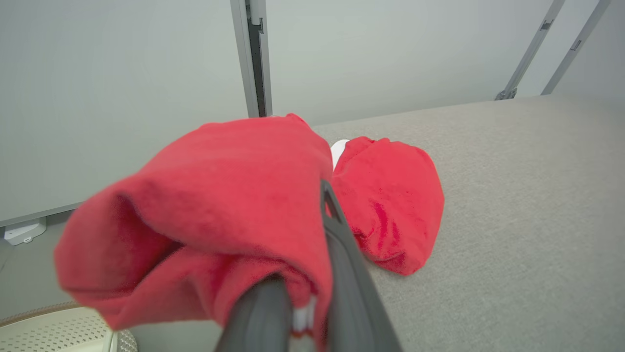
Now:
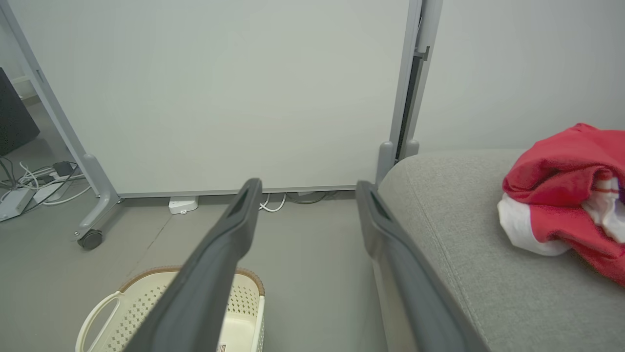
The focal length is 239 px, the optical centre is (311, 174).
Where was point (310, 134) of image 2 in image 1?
[155, 125]
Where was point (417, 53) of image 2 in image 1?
[251, 23]
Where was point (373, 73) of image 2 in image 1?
[207, 49]
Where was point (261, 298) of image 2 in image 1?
[112, 330]
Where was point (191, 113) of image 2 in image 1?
out of view
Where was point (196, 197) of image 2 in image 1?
[41, 219]
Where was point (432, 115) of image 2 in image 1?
[285, 87]
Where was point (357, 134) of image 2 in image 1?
[212, 117]
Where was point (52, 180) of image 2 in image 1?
out of view
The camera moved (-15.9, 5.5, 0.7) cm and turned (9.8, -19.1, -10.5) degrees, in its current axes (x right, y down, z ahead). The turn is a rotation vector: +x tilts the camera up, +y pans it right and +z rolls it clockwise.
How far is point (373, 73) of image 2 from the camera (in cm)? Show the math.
Match in image 1: (207, 49)
Lens distortion: small
Without the rotation = (207, 49) rotated by (-9.8, 19.1, 10.5) degrees = (313, 96)
Shift in x = 313 - 373 = -60 px
Pixels from centre = 313 - 311 = 2 px
Depth = (focal length × move right - pixels from centre × move ahead) / shift = (239 × (-15.9) - 2 × 0.7) / (-60) = (-3800.1 - 1.4) / (-60) = -3801.5 / (-60) = 63.4 cm
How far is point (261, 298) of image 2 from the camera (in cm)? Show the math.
Match in image 1: (112, 330)
Lens distortion: too large to triangulate
Depth ≈ 42.3 cm
